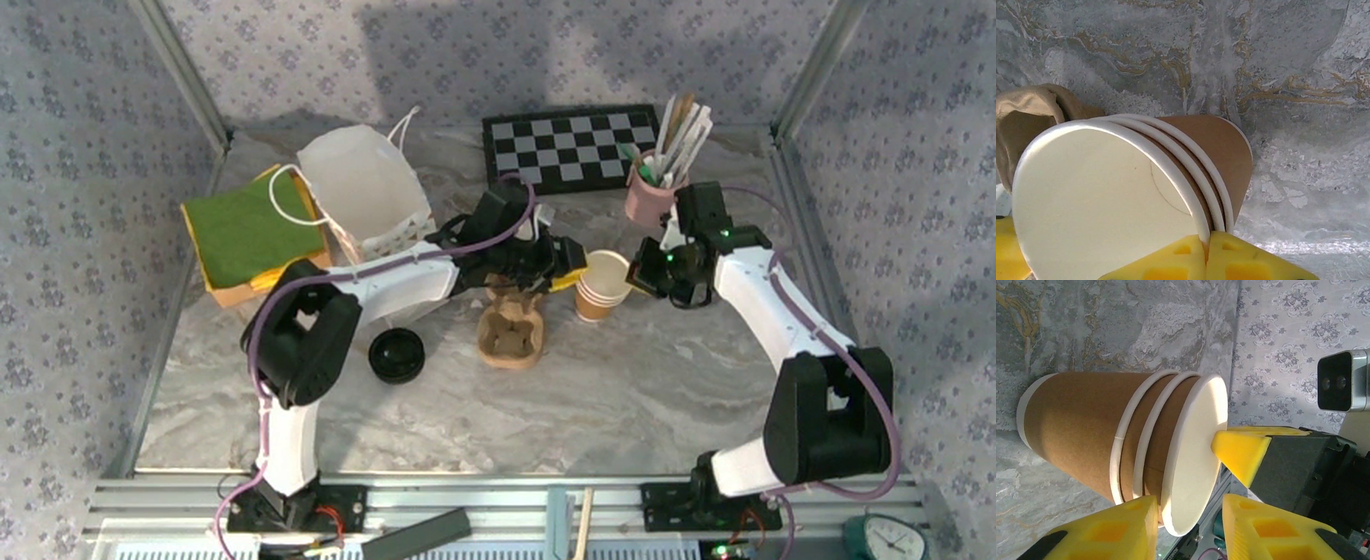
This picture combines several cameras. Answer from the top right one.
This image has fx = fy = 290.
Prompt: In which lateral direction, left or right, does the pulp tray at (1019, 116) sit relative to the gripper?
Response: Left, I think.

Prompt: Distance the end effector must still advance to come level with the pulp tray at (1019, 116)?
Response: Approx. 16 cm.

